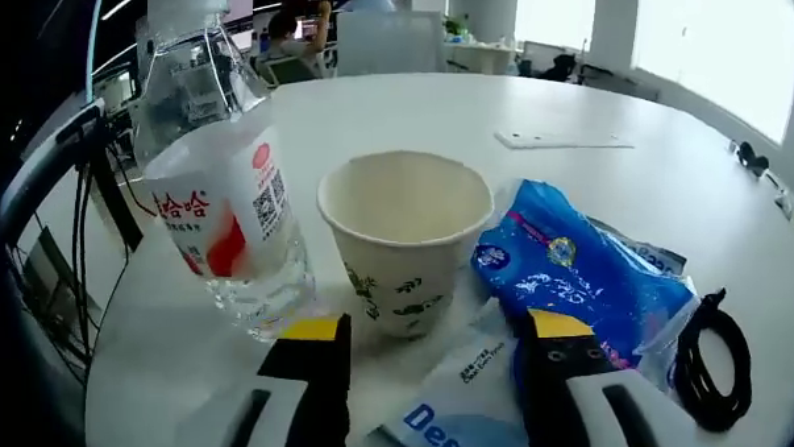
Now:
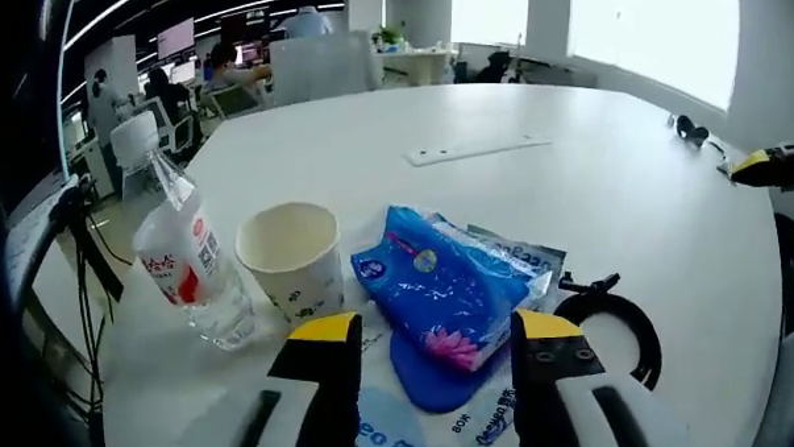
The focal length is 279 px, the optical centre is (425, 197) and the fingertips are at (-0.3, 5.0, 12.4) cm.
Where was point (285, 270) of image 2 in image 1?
[406, 244]
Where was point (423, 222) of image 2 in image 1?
[563, 202]
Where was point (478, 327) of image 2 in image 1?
[629, 338]
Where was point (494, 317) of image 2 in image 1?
[646, 325]
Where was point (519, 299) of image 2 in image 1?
[680, 305]
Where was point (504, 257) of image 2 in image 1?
[636, 257]
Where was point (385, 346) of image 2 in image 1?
[506, 360]
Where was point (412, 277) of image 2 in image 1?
[546, 270]
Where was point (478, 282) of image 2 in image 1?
[627, 282]
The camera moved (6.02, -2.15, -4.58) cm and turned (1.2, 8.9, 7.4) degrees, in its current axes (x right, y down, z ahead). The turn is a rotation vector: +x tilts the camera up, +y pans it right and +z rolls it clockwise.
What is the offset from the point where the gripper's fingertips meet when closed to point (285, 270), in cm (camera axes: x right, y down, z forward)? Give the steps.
In image 1: (406, 244)
Lens distortion: too large to triangulate
Estimated depth ~ 13.3 cm
Right of the camera ~ -7.5 cm
Down from the camera ~ 3.9 cm
Offset = (right, down, depth) - fingertips = (-7.5, 3.9, 13.3) - (-0.3, 5.0, 12.4) = (-7.2, -1.1, 0.9) cm
Between the fingers? no
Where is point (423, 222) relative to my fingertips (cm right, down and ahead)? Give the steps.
In image 1: (563, 202)
Lens distortion: too large to triangulate
Estimated depth ~ 21.5 cm
Right of the camera = (x - centre x) * depth / focal length = (423 - 425) * 21.5 / 279 = -0.2 cm
Down from the camera = (y - centre y) * depth / focal length = (222 - 197) * 21.5 / 279 = 1.9 cm
Offset = (right, down, depth) - fingertips = (-0.2, 1.9, 21.5) - (-0.3, 5.0, 12.4) = (0.1, -3.1, 9.1) cm
Between the fingers? no
